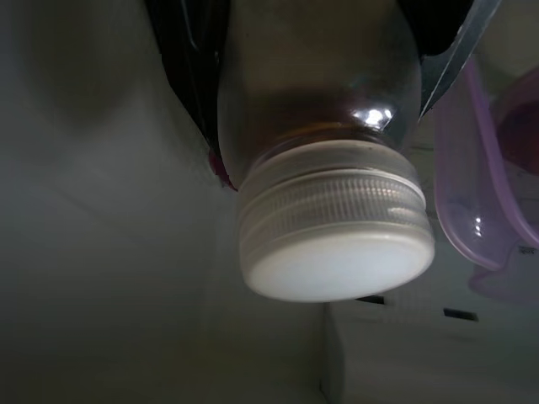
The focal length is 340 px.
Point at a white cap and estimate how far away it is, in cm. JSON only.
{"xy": [335, 229], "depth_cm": 5.7}
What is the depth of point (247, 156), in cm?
7.0
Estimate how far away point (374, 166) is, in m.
0.060
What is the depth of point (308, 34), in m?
0.061
